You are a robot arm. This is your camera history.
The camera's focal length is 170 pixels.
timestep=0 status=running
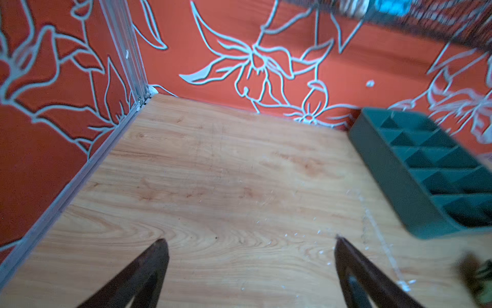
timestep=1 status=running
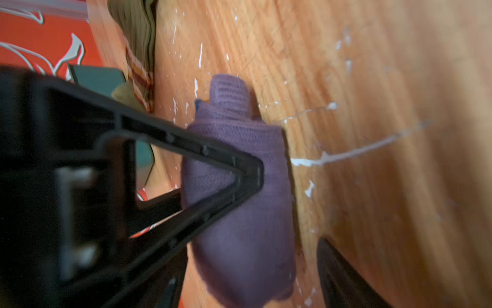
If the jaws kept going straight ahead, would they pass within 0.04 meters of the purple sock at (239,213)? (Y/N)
Y
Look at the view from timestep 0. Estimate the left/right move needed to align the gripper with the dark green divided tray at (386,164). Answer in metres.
Estimate: 0.313 meters right.
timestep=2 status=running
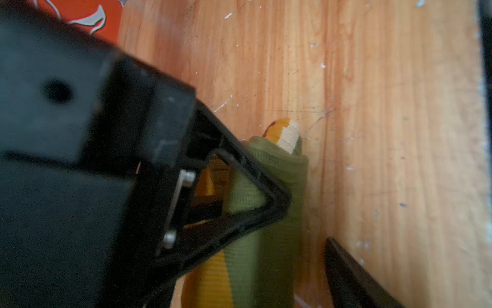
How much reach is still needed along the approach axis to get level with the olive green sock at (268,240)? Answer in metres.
I'd say 0.005 meters.
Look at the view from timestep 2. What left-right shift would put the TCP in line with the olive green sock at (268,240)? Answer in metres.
It comes to 0.012 meters right.
